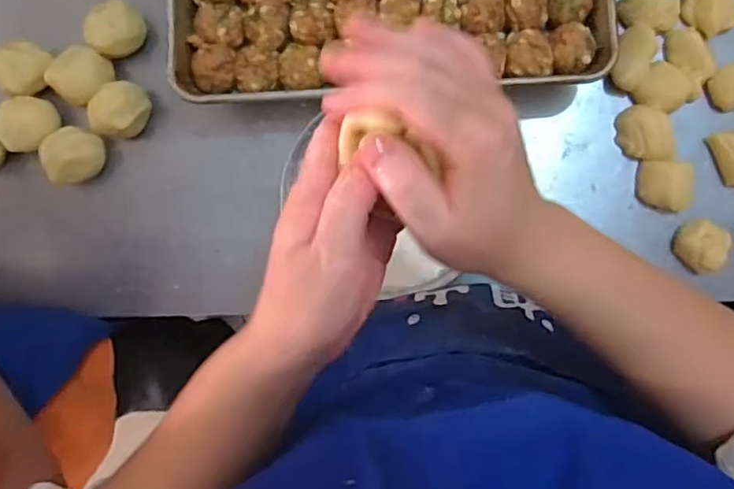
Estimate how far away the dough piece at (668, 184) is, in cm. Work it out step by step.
Endpoints: (635, 187), (694, 187)
Actual size ≈ 5.7 cm
Size in pixels = 694 − 635 = 59 px
Focal length ≈ 620 px
Distance from the camera = focal length × actual size ÷ size in pixels = 620 × 5.7 ÷ 59 = 59.9 cm
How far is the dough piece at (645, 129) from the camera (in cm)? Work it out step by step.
Endpoints: (615, 134), (674, 134)
Actual size ≈ 5.7 cm
Size in pixels = 674 − 615 = 59 px
Distance from the camera = focal length × actual size ÷ size in pixels = 620 × 5.7 ÷ 59 = 59.9 cm
